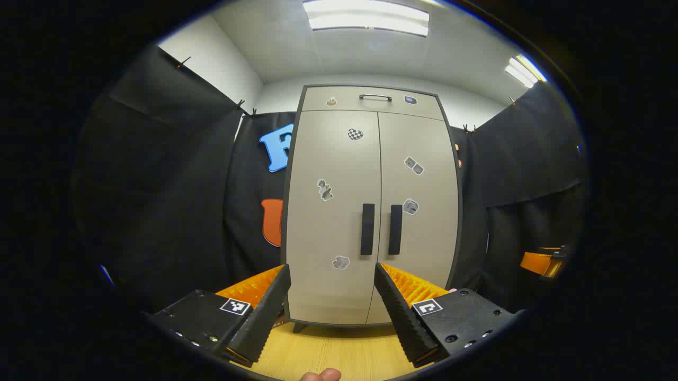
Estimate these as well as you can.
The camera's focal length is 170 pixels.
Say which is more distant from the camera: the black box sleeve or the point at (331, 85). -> I can't find the black box sleeve in this picture.
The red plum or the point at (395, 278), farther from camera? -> There isn't a red plum in this view.
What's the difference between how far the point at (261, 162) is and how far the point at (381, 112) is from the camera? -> 45.7 cm
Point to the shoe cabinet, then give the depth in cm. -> (371, 206), 39.5 cm
